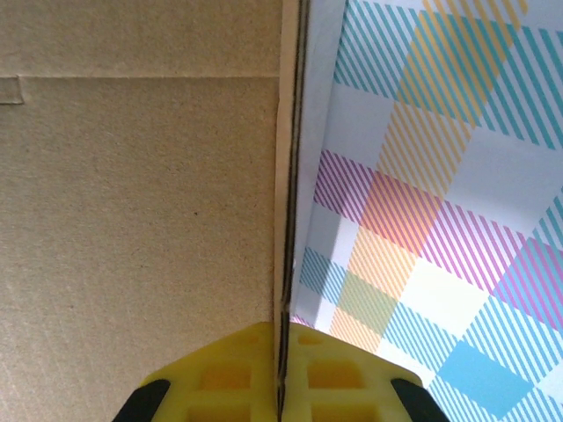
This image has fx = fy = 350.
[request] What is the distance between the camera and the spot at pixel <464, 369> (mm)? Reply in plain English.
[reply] From the lens, the spot at pixel <464, 369> is about 461 millimeters away.
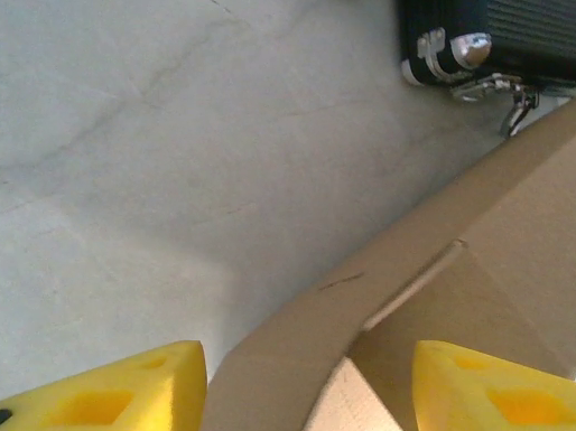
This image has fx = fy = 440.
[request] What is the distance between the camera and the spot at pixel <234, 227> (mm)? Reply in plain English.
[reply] From the lens, the spot at pixel <234, 227> is about 240 millimeters away.
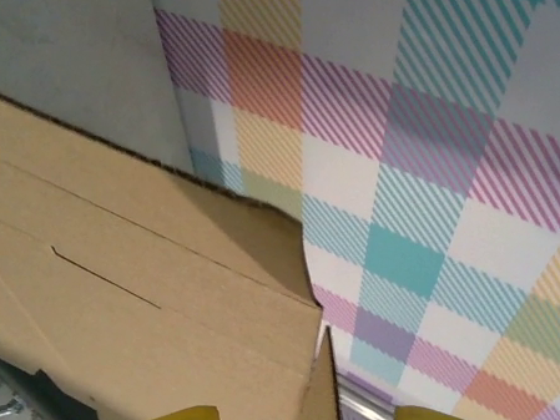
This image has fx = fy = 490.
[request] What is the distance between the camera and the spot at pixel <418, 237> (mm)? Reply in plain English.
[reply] From the lens, the spot at pixel <418, 237> is about 508 millimeters away.
